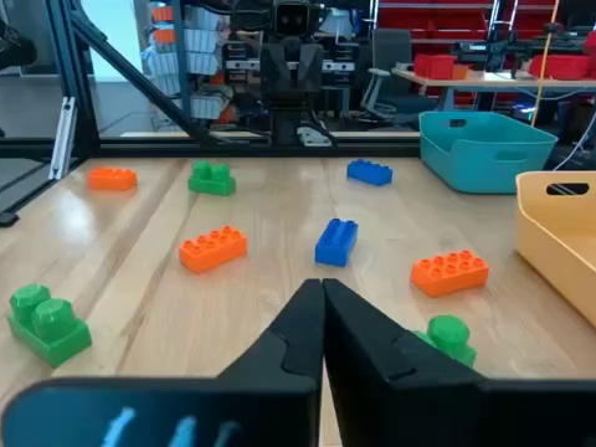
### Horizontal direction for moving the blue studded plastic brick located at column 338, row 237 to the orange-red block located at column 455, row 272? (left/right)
right

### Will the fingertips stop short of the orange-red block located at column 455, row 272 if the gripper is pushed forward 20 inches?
no

